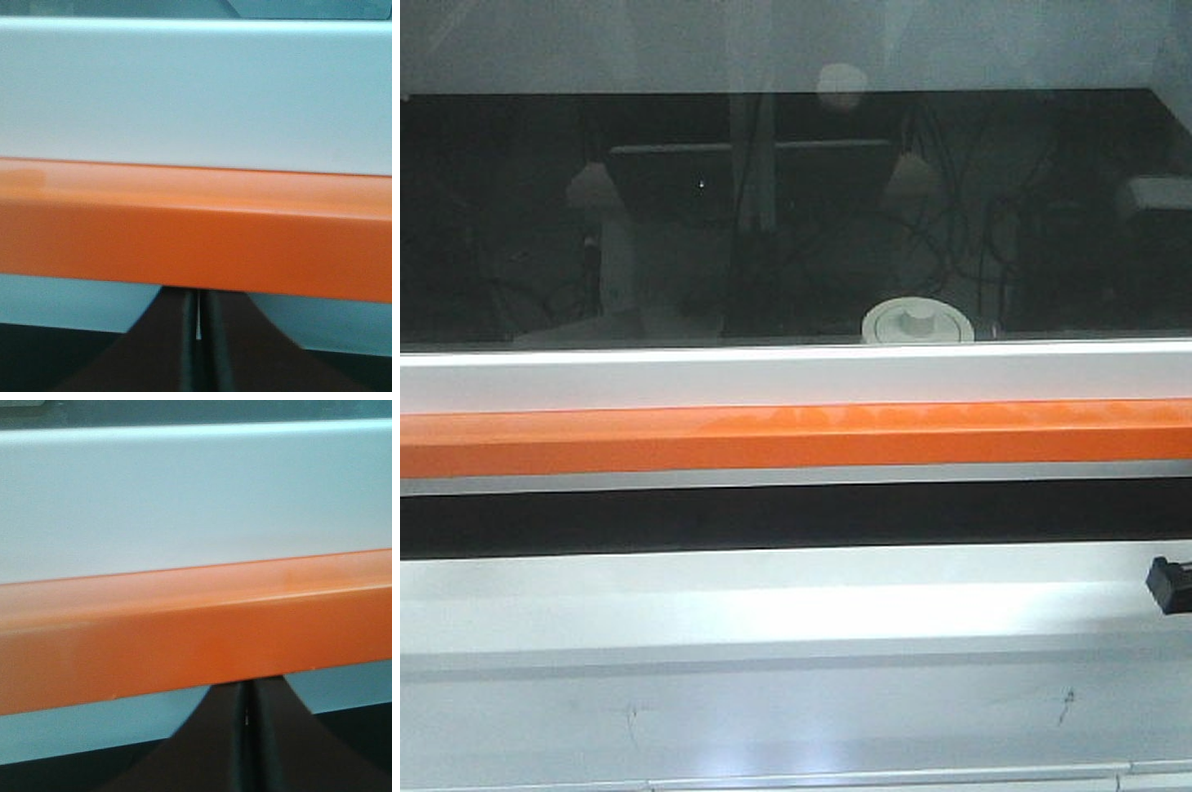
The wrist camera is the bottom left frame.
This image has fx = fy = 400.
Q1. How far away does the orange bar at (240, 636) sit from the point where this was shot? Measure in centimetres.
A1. Estimated at 9.4 centimeters.

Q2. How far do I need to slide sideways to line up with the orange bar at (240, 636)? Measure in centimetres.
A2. 0.2 centimeters left, approximately.

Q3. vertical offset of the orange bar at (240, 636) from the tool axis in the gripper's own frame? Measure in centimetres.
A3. Jog 2.5 centimeters up.

